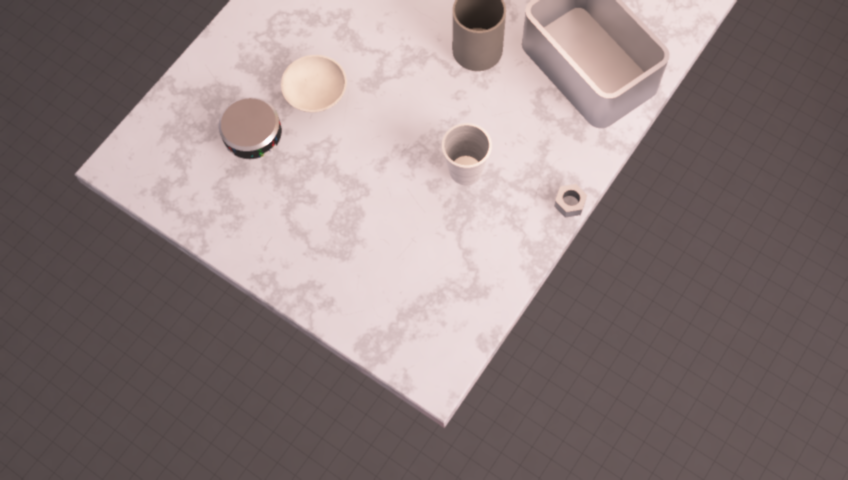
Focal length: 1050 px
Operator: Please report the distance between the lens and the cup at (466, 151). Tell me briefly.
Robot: Depth: 1.47 m.
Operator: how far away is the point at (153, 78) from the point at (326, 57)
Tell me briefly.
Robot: ~1.18 m
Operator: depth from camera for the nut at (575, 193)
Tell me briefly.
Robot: Approximately 1.44 m.
